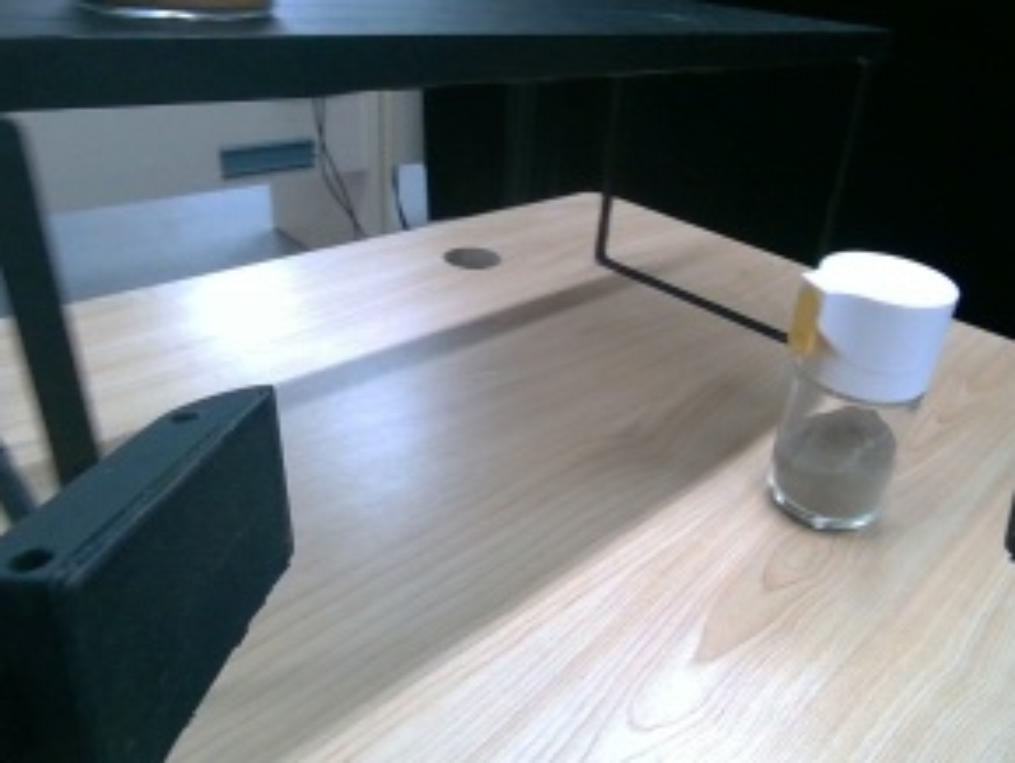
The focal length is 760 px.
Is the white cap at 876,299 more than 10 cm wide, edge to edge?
nope

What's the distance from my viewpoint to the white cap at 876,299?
33 cm

